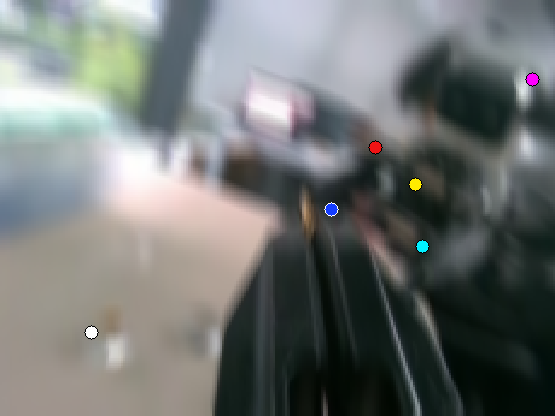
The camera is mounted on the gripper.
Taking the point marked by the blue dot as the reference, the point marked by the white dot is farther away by 94 millimeters.
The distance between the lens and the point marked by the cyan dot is 215 millimeters.
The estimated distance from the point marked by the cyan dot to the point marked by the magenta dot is 101 millimeters.
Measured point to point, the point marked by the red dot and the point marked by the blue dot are 43 millimeters apart.
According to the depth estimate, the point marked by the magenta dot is 205 millimeters from the camera.
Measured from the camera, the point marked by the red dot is 223 millimeters away.
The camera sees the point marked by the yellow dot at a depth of 222 millimeters.
